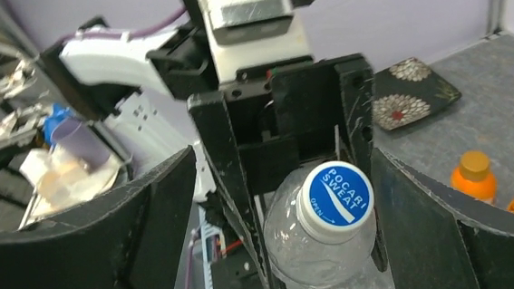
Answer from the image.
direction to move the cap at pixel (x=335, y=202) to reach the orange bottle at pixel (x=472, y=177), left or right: right
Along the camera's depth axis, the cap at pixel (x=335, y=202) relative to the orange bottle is closer.
